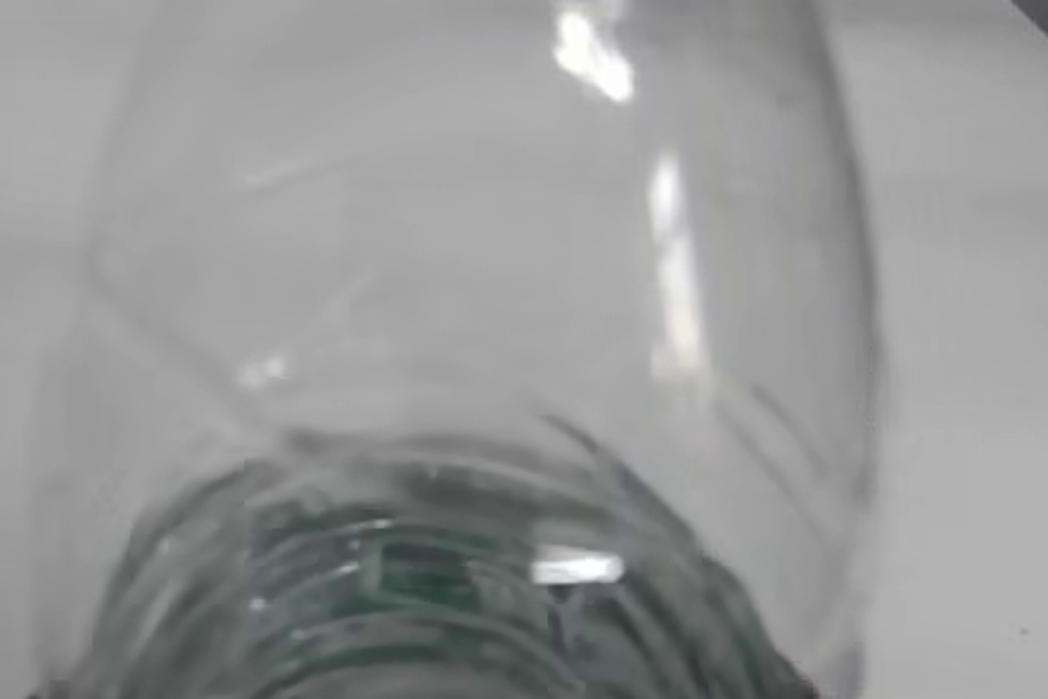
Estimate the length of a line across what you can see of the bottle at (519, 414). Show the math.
True size: about 20.8 cm
Edge pixels: (48, 414), (876, 414)
Apparent size = 876 - 48 = 828 px
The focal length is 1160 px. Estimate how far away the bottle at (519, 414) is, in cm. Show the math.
Distance from the camera = focal length * true size / apparent size = 1160 * 20.8 / 828 = 29.1 cm
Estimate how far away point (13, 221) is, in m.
0.354
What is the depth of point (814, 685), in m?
0.226
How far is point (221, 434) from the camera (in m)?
0.278
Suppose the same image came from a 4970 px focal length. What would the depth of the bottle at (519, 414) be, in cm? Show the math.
Distance from the camera = focal length * true size / apparent size = 4970 * 20.8 / 828 = 124.9 cm
